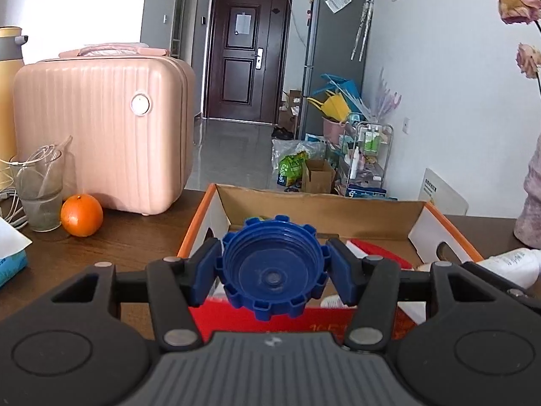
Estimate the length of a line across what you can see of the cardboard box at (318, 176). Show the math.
Real size ≈ 22.5 cm
Edge pixels: (303, 176), (335, 177)
Size in the image = √((335 - 303)² + (177 - 176)²) = 32 px
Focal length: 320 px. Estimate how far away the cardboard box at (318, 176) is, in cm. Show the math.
Distance = focal length × real size / size in the image = 320 × 22.5 / 32 = 225.0 cm
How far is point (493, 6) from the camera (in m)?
0.88
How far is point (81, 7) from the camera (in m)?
2.19
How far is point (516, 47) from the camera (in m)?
0.78
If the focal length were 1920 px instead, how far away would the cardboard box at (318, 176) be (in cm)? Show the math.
Distance = focal length × real size / size in the image = 1920 × 22.5 / 32 = 1350.0 cm
